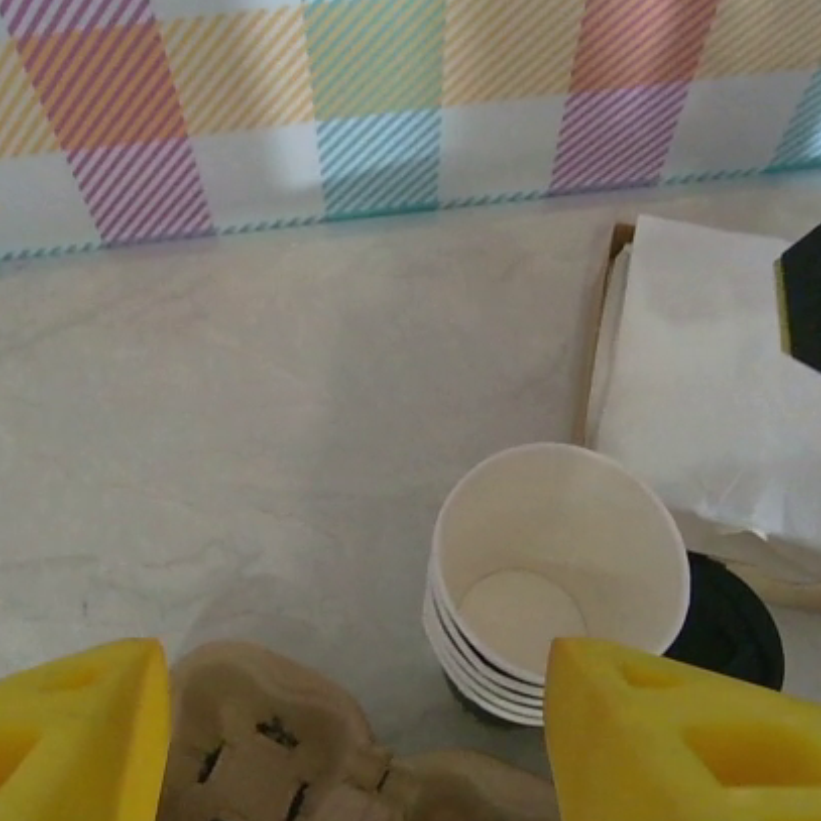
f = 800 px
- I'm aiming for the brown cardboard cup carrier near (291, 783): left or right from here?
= left
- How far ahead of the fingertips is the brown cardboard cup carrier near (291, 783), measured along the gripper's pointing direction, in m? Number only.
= 0.184
